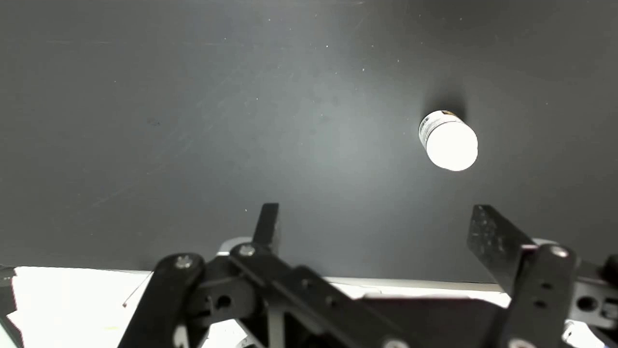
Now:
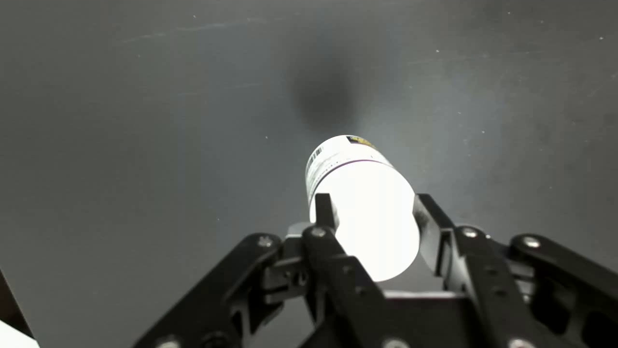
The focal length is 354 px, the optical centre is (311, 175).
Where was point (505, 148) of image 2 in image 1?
[269, 110]
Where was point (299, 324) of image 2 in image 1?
[140, 219]
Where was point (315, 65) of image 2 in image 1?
[140, 33]
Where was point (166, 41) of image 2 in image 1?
out of view
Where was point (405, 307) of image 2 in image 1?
on the gripper
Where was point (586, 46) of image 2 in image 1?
[315, 47]
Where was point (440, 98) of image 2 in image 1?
[225, 69]
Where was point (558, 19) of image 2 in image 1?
[297, 26]
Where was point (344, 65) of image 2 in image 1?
[160, 36]
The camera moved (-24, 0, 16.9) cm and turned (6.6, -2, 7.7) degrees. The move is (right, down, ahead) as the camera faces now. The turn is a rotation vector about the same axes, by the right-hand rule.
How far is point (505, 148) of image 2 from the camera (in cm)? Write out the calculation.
Same point in image 1: (269, 110)
Lens distortion: small
With the camera's turn undone = (269, 110) rotated by (-6.6, 2, -7.7) degrees = (276, 157)
Disparity in x = 276 - 505 = -229 px
Pixels from centre = 276 - 311 = -35 px
Depth = (focal length · move right - pixels from centre · move ahead) / disparity = (354 · (-24) - (-35) · 16.9) / (-229) = (-8496 - (-591.5)) / (-229) = -7904.5 / (-229) = 34.5 cm
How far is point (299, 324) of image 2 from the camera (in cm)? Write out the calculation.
Same point in image 1: (140, 219)
Lens distortion: small
With the camera's turn undone = (140, 219) rotated by (-6.6, 2, -7.7) degrees = (161, 282)
Disparity in x = 161 - 299 = -138 px
Pixels from centre = 161 - 311 = -150 px
Depth = (focal length · move right - pixels from centre · move ahead) / disparity = (354 · (-24) - (-150) · 16.9) / (-138) = (-8496 - (-2535)) / (-138) = -5961 / (-138) = 43.2 cm
